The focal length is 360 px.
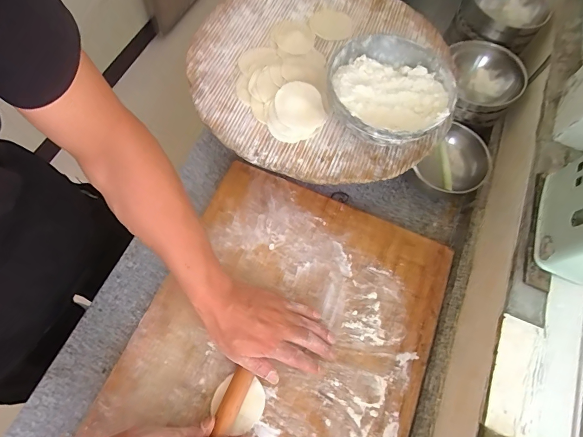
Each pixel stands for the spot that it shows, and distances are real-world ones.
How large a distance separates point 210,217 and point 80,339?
0.251 metres

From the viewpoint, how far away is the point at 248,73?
1.825 feet

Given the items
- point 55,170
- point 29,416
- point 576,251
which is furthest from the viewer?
point 55,170

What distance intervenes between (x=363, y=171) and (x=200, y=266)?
0.258 metres

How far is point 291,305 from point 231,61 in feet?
1.289

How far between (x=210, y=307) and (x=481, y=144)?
0.506 metres

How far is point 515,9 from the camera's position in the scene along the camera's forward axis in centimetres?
65.0

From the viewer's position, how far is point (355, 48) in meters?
0.522

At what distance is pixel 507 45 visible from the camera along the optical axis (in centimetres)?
63.6

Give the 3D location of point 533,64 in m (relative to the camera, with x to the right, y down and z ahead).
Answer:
(0.421, -0.268, 0.636)

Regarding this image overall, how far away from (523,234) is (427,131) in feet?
0.586

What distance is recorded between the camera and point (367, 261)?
56.5 centimetres

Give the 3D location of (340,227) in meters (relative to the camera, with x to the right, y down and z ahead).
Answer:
(0.078, 0.014, 0.584)

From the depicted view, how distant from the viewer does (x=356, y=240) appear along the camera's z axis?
57.4cm

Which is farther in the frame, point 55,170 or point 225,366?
point 55,170

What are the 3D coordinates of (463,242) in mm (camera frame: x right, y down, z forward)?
(273, 38, 578)

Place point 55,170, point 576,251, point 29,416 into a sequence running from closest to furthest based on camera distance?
point 576,251 → point 29,416 → point 55,170

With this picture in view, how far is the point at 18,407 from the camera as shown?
67.3 centimetres

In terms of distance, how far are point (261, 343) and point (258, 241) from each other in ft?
0.529

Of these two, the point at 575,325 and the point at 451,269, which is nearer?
the point at 575,325

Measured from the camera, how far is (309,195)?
601 millimetres

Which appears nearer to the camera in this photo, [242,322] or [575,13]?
[242,322]

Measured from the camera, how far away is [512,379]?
0.391 meters
